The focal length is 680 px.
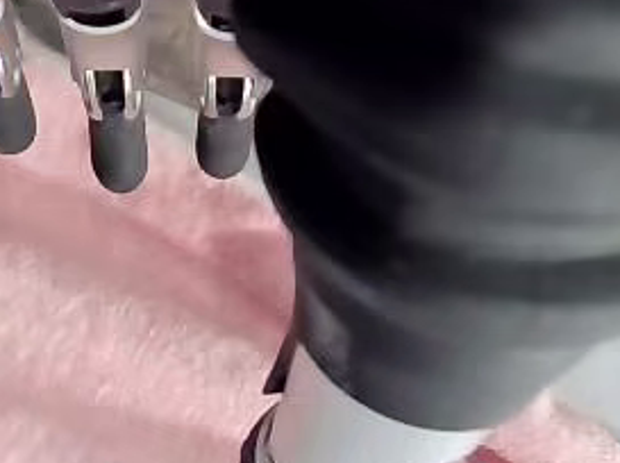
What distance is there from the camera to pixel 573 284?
0.071 metres

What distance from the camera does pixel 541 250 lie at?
0.069m

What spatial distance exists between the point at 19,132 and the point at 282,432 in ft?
0.377

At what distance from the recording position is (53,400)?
25.5cm

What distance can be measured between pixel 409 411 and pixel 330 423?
1.6 cm

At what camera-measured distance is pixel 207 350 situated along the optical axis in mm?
271

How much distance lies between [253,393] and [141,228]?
0.088m

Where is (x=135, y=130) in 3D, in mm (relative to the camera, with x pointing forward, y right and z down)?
(170, -44, -26)

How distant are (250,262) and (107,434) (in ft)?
0.312

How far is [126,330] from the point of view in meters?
0.266

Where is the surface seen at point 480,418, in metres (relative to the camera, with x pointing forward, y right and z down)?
(0.091, 0.021, 0.024)

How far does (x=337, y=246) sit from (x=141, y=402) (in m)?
0.213

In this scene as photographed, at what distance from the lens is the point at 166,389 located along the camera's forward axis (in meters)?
0.265

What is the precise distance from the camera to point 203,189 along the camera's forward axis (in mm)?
307

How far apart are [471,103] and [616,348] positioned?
0.361 meters

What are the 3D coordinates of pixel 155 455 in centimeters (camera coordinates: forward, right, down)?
(25.6, -6.0, 8.7)

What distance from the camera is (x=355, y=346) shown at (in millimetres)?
83

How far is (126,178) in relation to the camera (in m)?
0.190
